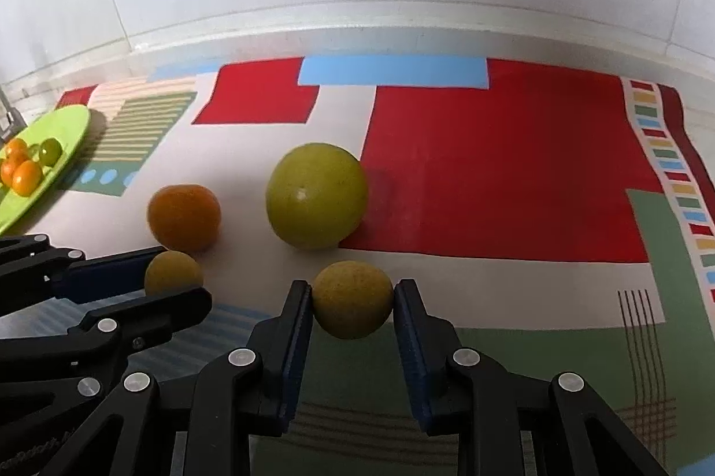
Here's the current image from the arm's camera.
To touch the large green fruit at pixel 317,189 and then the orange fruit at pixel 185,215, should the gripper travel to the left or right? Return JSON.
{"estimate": "left"}
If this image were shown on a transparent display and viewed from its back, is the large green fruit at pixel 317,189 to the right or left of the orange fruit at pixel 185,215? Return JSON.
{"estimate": "left"}
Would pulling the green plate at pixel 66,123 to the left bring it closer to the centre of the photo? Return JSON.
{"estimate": "no"}
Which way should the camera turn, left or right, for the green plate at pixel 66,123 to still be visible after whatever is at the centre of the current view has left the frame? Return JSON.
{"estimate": "left"}
